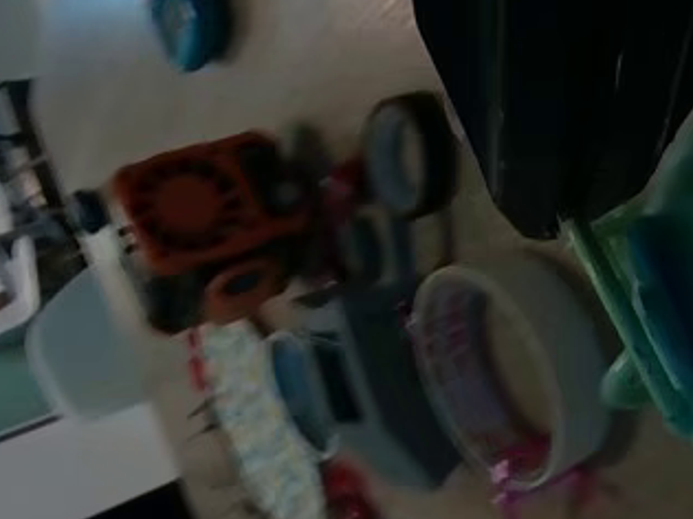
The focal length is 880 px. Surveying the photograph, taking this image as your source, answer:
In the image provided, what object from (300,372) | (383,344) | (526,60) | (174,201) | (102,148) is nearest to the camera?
(526,60)

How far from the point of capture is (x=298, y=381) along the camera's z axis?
510 mm

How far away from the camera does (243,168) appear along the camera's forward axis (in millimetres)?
430

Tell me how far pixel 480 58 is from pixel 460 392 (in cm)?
27.3

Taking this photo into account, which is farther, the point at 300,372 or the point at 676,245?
the point at 300,372

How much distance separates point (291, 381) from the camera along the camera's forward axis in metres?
0.517

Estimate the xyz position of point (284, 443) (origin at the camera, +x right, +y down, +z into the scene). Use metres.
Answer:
(-0.039, 0.121, 0.595)

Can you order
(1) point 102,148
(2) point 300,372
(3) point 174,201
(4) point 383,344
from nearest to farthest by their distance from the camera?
(4) point 383,344 → (3) point 174,201 → (2) point 300,372 → (1) point 102,148

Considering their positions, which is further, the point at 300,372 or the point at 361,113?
the point at 300,372

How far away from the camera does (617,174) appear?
0.288ft

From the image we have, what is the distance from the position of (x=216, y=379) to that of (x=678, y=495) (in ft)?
1.554

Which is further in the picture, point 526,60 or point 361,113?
point 361,113

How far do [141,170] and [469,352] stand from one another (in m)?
0.178

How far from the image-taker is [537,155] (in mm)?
85

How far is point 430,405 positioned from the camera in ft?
1.173

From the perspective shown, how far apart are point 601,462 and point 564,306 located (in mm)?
62

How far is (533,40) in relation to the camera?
73 mm

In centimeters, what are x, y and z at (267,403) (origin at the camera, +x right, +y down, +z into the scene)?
(-5.0, 9.5, 59.7)

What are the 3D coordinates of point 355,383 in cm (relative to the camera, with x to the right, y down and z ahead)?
(0.4, 4.9, 35.6)

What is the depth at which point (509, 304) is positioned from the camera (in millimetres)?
272

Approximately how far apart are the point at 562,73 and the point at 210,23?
40.1 cm

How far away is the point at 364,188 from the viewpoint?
0.377 metres
